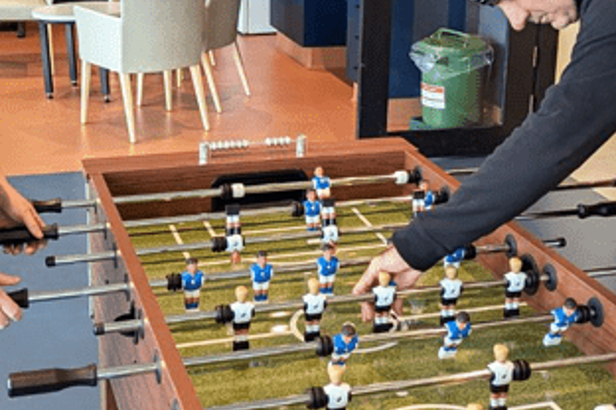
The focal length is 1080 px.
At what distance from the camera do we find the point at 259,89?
700 centimetres

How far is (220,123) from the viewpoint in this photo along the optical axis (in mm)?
6172

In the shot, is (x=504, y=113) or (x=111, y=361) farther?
(x=504, y=113)

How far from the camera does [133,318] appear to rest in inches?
73.8

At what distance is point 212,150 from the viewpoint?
2.60 m

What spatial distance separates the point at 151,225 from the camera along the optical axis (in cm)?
235

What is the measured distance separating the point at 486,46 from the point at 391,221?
137 inches

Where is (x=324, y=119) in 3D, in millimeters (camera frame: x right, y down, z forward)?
(98, -500, 6281)

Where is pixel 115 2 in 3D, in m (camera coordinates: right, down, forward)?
(-1.20, -1.26, 6.72)

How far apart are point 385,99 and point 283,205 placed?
9.86ft

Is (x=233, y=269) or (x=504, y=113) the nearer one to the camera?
(x=233, y=269)

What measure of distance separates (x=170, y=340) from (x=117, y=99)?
5.22 metres

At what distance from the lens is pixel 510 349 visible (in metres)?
1.82

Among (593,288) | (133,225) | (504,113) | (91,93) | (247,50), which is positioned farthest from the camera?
(247,50)

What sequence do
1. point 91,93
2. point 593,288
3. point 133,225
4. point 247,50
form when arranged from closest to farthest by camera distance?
1. point 593,288
2. point 133,225
3. point 91,93
4. point 247,50

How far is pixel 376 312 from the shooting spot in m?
1.89

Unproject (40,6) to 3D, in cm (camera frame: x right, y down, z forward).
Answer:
(-170, -126, 685)

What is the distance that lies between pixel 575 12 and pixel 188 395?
979 millimetres

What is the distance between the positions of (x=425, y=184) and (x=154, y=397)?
3.36 ft

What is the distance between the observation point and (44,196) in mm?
4904

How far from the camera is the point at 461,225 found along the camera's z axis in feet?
5.60

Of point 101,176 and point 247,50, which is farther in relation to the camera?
point 247,50

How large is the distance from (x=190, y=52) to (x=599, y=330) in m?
4.41
